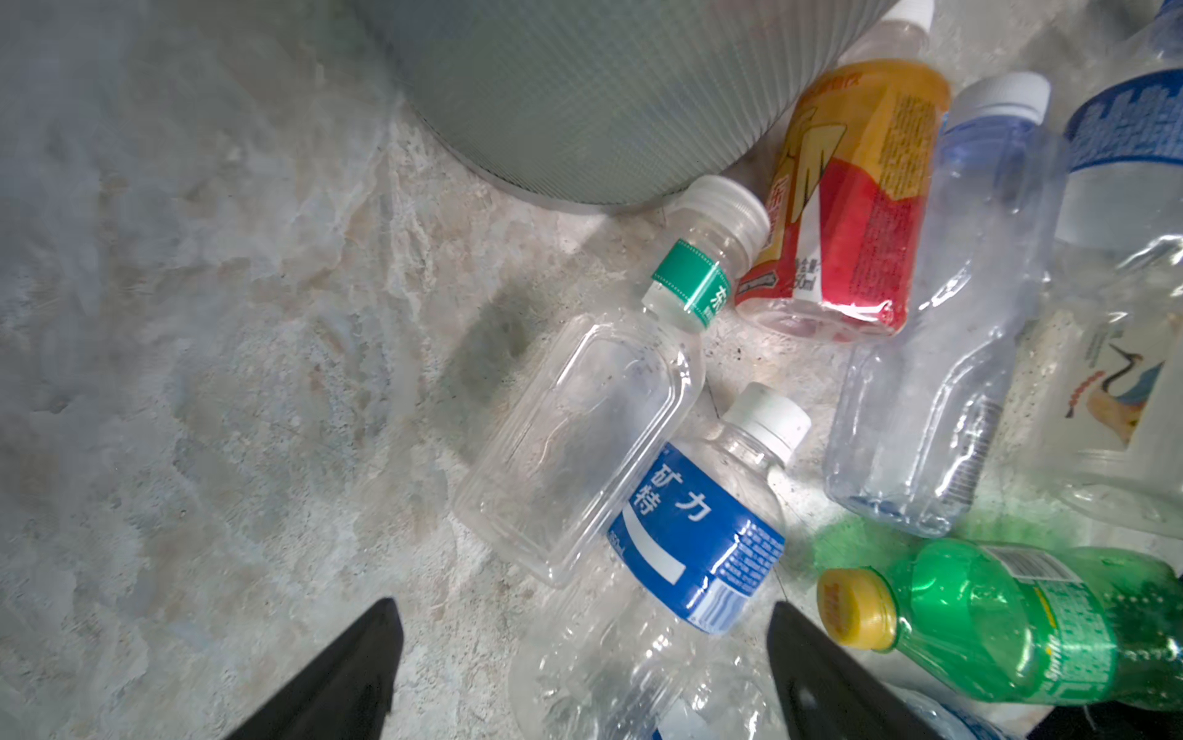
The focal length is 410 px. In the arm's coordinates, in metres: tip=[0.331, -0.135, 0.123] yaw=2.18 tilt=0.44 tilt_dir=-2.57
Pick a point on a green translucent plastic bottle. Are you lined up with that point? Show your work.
Green translucent plastic bottle: pixel (1029, 625)
Spot straight below the gripper: (581, 476)
Error right in the image ≈ 0.183 m
Error up in the image ≈ -0.049 m
Image right, in the arm's axes = (cos(yaw), sin(yaw)) = (cos(2.18), sin(2.18)) = (-0.572, 0.820)
Image up, in the arm's axes = (-sin(yaw), cos(yaw)) = (-0.820, -0.572)
Move = error right * image right + error up * image up = 0.183 * (-0.572, 0.820) + (-0.049) * (-0.820, -0.572) = (-0.064, 0.178) m
Goal = tip + move = (0.331, -0.135) + (-0.064, 0.178) = (0.267, 0.043) m
Length of the move = sqrt((-0.064)^2 + 0.178^2) = 0.189 m
Lined up (within 0.02 m)? 0.189 >= 0.02, so no
